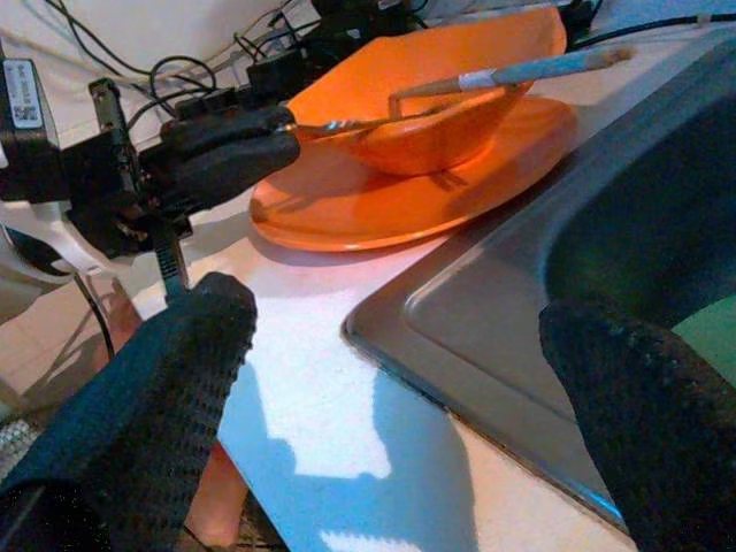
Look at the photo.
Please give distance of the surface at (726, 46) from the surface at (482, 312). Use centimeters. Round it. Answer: I get 35 cm.
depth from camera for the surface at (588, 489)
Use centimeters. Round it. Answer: Maybe 13 cm.
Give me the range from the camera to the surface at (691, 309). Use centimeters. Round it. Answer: Roughly 35 cm from the viewpoint.
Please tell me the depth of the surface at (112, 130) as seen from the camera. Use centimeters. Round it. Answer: It's roughly 22 cm from the lens.
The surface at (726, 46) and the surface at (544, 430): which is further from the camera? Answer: the surface at (726, 46)
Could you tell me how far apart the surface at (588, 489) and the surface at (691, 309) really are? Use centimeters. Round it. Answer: Close to 29 cm.
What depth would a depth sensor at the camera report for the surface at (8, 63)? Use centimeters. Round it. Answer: Somewhere near 17 cm.
